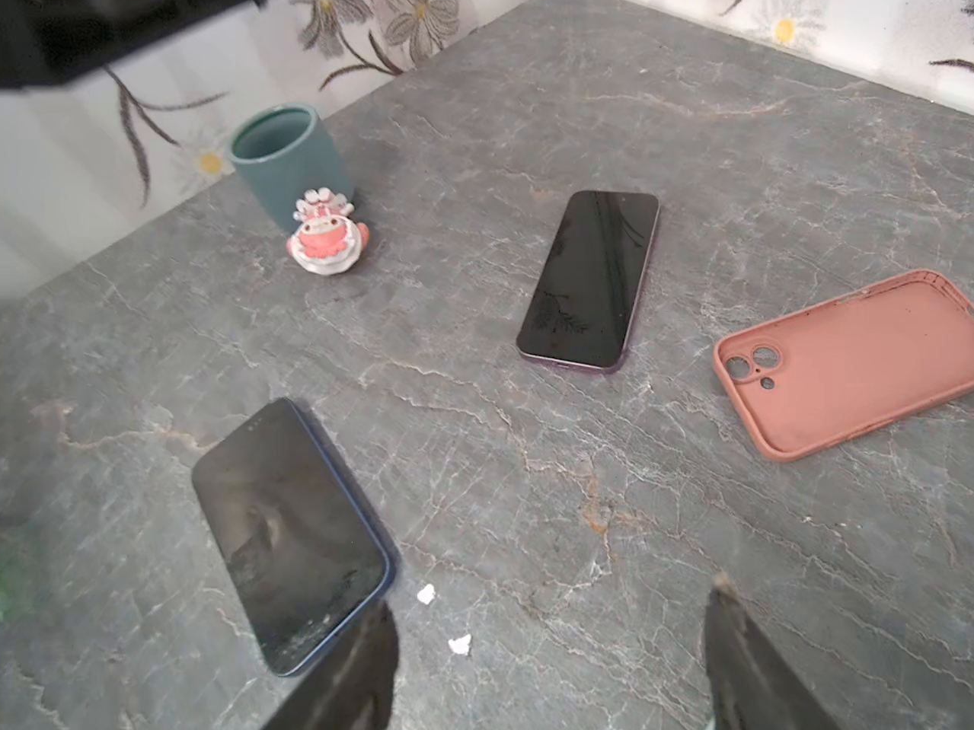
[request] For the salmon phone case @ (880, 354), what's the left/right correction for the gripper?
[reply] Probably 19.4 cm right.
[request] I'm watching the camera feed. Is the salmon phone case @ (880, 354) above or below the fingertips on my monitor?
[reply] The salmon phone case @ (880, 354) appears above the fingertips in the picture.
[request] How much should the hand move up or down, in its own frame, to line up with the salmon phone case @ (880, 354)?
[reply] It's 5.6 cm down.
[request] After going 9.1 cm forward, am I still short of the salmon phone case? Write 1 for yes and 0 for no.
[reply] 1
